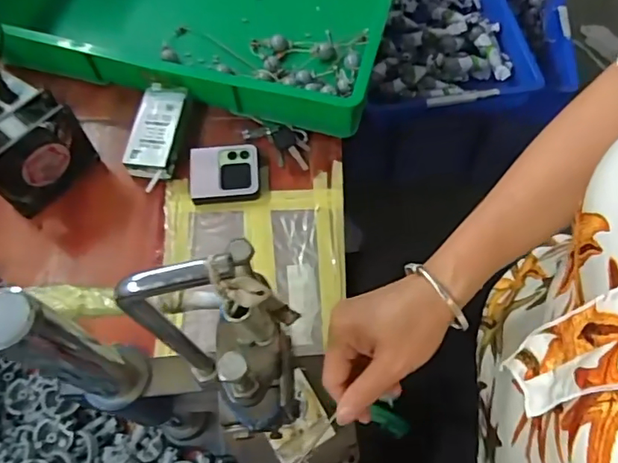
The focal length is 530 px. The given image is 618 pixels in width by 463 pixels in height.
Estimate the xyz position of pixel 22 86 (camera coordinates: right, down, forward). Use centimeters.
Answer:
(-41.7, -21.3, 78.8)

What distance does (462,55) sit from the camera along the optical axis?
114.3 centimetres

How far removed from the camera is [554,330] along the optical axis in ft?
0.950

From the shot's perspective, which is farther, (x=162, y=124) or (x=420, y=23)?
(x=420, y=23)

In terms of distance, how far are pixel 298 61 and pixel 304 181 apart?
0.203 metres

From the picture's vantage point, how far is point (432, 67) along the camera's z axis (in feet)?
3.745

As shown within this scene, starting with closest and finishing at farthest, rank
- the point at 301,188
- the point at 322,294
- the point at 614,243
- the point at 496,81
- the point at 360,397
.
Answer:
the point at 614,243, the point at 360,397, the point at 322,294, the point at 301,188, the point at 496,81

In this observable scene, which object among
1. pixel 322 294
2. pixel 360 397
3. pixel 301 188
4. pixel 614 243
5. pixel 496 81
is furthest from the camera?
pixel 496 81

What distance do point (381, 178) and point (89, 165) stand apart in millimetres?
818

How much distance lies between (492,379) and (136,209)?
0.498m

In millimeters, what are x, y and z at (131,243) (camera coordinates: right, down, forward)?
(-227, 15, 689)

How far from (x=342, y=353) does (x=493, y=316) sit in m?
0.197

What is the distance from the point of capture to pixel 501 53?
1150 mm

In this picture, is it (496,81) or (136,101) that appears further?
(496,81)

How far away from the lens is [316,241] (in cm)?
66.5

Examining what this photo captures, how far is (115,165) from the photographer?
743mm

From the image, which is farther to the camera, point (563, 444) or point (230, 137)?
point (230, 137)

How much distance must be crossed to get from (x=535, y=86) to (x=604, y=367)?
37.52 inches

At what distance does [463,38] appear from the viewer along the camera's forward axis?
1.153 meters

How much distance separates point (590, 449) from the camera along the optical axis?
0.220 metres

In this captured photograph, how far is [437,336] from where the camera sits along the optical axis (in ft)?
1.153

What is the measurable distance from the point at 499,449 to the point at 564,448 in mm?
158

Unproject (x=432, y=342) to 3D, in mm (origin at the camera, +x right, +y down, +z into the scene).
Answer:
(83, 75, 351)
